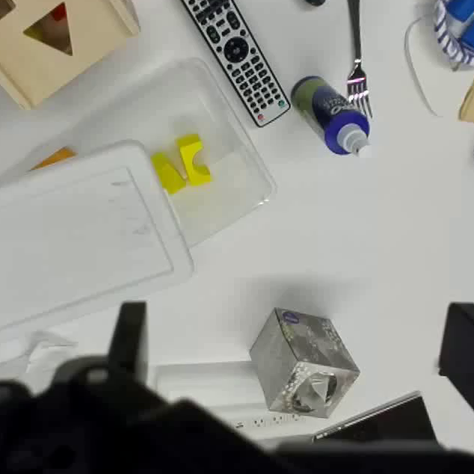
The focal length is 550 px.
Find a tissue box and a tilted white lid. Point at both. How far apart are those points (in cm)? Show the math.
Tissue box: at (306, 360), depth: about 82.3 cm
Tilted white lid: at (37, 244), depth: about 65.5 cm
Offset in the image plane: about 39.6 cm
Depth offset = 82.3 - 65.5 = 16.8 cm
Total distance = sqrt(offset in the image plane^2 + depth offset^2) = sqrt(39.6^2 + 16.8^2) = 43.0 cm
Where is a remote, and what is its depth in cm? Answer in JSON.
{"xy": [237, 53], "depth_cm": 66.0}
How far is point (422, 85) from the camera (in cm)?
74.0
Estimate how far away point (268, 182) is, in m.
0.783
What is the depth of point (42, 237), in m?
0.650
